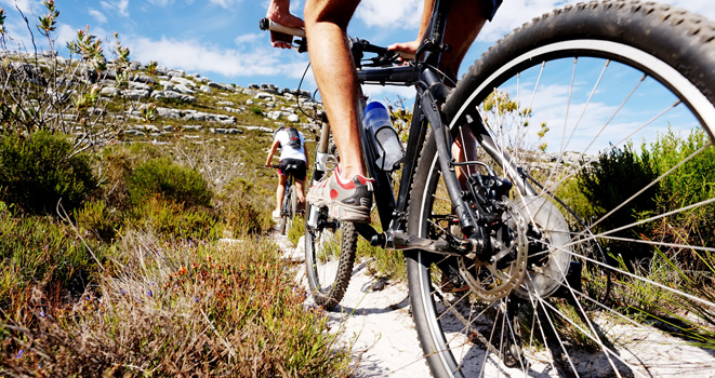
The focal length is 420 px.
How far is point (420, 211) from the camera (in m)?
0.91
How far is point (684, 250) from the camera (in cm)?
120.5
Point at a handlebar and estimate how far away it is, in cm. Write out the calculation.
Position in the image: (355, 44)
Edge pixels: (259, 24), (413, 58)
Size in the image = sqrt((413 - 259)**2 + (58 - 24)**2) = 158 px
Physical size ~ 45.3 cm
Distance = focal length * physical size / size in the image = 420 * 45.3 / 158 = 120.4 cm
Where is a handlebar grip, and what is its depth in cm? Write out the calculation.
Position in the image: (280, 28)
Edge pixels: (259, 22), (304, 34)
Size in the image = sqrt((304 - 259)**2 + (34 - 22)**2) = 47 px
Physical size ~ 13.3 cm
Distance = focal length * physical size / size in the image = 420 * 13.3 / 47 = 118.9 cm
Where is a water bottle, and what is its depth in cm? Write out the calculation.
Position in the image: (383, 137)
Edge pixels: (371, 102), (393, 170)
Size in the image = sqrt((393 - 371)**2 + (170 - 102)**2) = 71 px
Physical size ~ 17.2 cm
Distance = focal length * physical size / size in the image = 420 * 17.2 / 71 = 101.7 cm
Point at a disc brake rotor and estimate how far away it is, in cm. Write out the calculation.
Position in the image: (501, 267)
Edge pixels: (480, 298), (522, 216)
Size in the image = sqrt((522 - 480)**2 + (298 - 216)**2) = 92 px
Physical size ~ 15.7 cm
Distance = focal length * physical size / size in the image = 420 * 15.7 / 92 = 71.7 cm
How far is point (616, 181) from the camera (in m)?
1.45
